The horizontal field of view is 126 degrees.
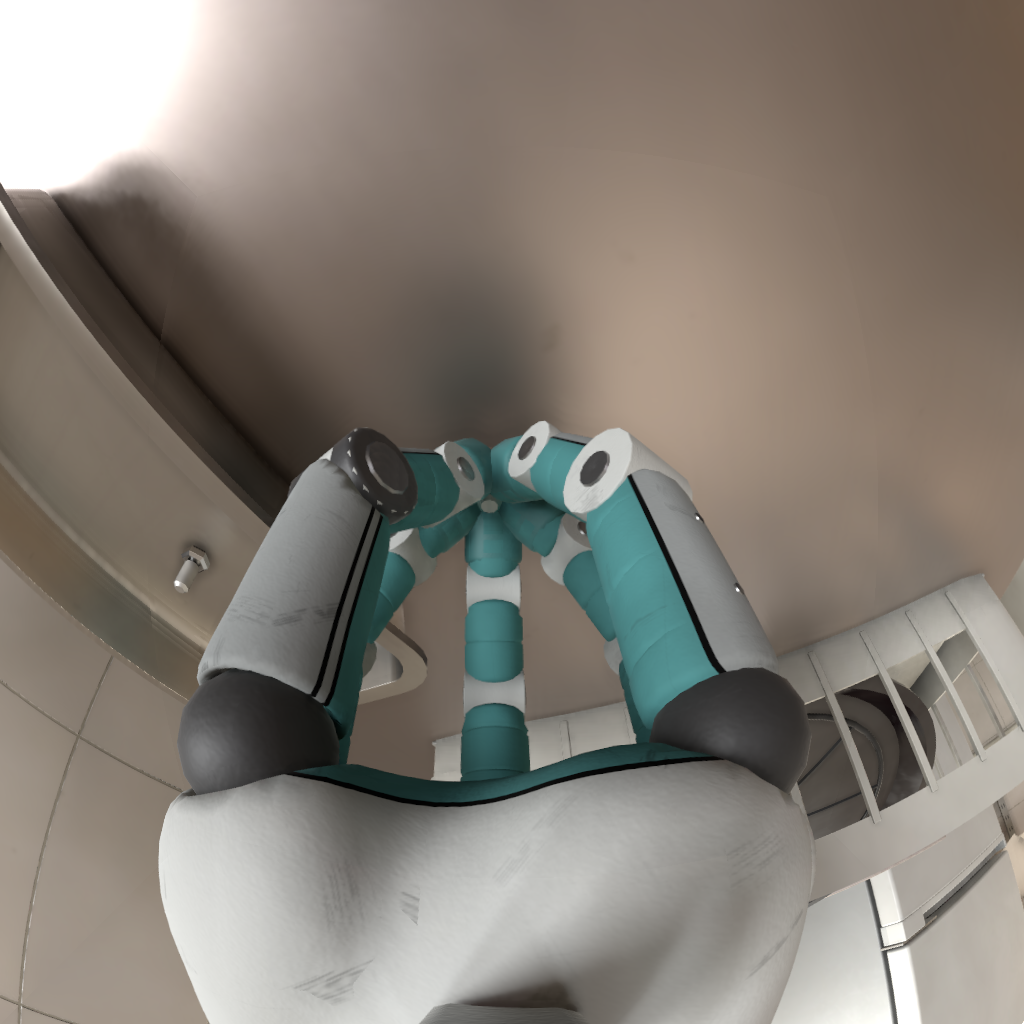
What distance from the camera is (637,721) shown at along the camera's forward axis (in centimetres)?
9.7

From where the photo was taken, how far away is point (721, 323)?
134 mm

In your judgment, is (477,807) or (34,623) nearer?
(477,807)

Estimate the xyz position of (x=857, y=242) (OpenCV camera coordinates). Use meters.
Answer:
(0.119, -0.093, 0.111)

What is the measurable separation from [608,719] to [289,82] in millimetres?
355

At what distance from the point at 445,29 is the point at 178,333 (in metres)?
0.128

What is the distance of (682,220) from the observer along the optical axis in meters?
0.113

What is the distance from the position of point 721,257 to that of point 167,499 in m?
0.233

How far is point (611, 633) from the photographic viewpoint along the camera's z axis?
0.379 feet

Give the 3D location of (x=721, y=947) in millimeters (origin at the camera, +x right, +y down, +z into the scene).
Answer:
(15, 32, 21)

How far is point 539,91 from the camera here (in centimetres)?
8.9

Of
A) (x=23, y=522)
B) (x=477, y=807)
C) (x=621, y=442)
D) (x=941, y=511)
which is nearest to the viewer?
(x=477, y=807)

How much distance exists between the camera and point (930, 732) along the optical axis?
0.874ft

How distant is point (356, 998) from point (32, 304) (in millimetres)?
230

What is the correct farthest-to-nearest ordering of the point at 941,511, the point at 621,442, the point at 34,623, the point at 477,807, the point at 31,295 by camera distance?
the point at 34,623 > the point at 941,511 > the point at 31,295 > the point at 621,442 > the point at 477,807

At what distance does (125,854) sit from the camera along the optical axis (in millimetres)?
249

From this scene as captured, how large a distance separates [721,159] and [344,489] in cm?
13.6

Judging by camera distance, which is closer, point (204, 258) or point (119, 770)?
point (204, 258)

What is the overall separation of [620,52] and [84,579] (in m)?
0.322

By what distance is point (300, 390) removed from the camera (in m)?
0.144

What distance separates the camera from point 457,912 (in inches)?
1.08

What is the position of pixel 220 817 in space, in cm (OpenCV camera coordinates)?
(-2.5, 2.6, 2.9)

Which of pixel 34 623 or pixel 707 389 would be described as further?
pixel 34 623
